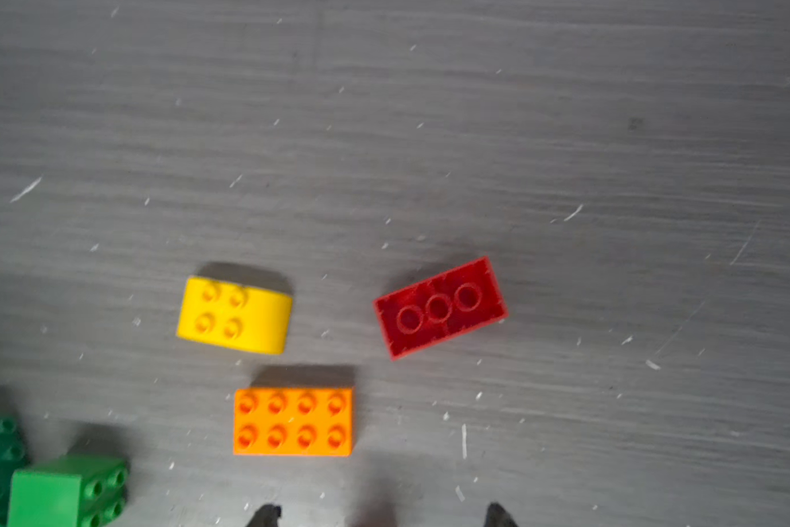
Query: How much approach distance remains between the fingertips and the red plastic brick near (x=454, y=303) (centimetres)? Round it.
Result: Roughly 11 centimetres ahead of the tips.
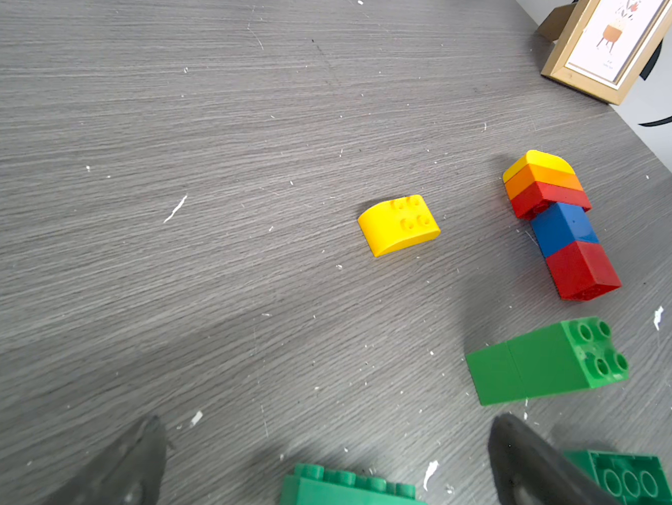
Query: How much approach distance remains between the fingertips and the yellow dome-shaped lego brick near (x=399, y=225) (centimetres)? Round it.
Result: Roughly 16 centimetres ahead of the tips.
